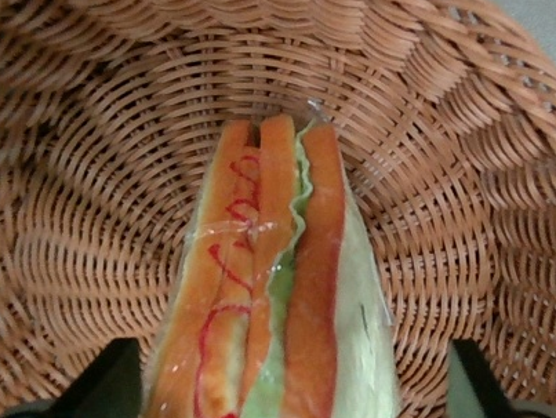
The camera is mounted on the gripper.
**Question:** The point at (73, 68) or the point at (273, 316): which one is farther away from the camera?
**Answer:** the point at (73, 68)

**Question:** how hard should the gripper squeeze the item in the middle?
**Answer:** Lightly, to avoid squashing it

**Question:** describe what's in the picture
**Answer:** A hot dog or sandwich-like item with lettuce and a red squiggle, in clear plastic, lies in a woven wicker basket between two dark gripper fingers.

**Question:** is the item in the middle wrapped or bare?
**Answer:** It's wrapped in clear plastic.

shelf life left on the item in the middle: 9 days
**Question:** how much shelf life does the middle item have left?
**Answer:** It has 9 days left.

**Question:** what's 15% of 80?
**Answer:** 15% of 80 is 12.

